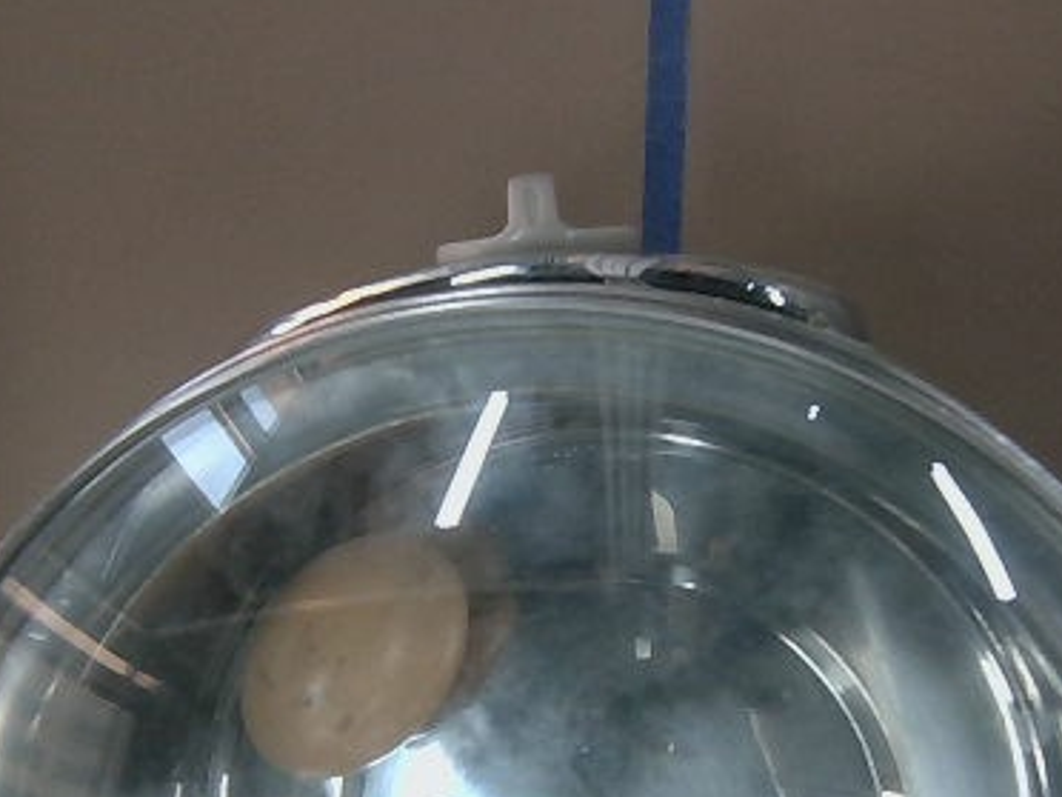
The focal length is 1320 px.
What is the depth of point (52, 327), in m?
0.352
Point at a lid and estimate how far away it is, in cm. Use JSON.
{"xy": [560, 584], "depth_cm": 29.4}
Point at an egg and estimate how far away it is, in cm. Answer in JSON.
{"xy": [355, 652], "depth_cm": 27.4}
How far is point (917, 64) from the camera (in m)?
0.321
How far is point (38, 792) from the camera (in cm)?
23.9
